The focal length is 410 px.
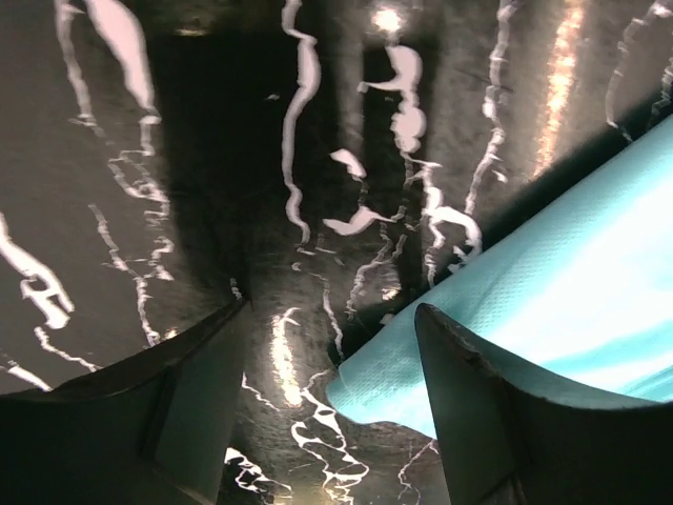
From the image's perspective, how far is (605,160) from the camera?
0.128m

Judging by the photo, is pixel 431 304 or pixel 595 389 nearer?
pixel 595 389

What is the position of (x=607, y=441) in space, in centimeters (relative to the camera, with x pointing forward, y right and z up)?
(4.9, 3.2, -2.2)

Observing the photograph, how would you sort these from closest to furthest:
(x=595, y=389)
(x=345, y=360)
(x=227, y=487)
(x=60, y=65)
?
(x=595, y=389), (x=60, y=65), (x=345, y=360), (x=227, y=487)

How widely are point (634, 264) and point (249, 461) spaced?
0.200 meters

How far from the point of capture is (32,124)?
4.18 inches

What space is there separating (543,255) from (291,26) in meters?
0.103

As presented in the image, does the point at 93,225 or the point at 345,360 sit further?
the point at 345,360

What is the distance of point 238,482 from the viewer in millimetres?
230

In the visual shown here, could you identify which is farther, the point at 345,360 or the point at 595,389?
the point at 345,360

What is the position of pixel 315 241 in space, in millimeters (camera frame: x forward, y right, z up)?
(136, -7, 5)

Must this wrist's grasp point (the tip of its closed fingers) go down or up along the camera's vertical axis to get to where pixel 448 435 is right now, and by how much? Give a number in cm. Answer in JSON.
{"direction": "down", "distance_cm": 2.7}

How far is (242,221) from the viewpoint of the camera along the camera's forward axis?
0.129m

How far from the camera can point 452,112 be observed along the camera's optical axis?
0.114 meters

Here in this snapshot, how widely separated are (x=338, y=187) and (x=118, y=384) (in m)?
0.080

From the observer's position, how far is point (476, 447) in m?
0.086

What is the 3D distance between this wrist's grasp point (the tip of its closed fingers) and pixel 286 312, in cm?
1.8

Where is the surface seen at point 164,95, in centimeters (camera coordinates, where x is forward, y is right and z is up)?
(10.5, -4.5, 4.2)

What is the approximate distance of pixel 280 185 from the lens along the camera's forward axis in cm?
12.3

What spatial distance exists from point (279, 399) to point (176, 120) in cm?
12.9

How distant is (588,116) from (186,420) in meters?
0.133

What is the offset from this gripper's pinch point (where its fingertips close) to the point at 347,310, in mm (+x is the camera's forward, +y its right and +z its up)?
(8, 6, -1)

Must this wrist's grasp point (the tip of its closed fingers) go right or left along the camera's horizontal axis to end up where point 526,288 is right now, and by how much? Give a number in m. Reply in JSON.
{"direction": "right", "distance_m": 0.067}

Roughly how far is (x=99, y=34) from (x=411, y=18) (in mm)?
75

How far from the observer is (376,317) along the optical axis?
0.160 m

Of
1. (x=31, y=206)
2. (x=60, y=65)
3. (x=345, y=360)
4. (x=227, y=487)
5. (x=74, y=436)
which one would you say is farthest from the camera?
(x=227, y=487)

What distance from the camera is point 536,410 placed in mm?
61
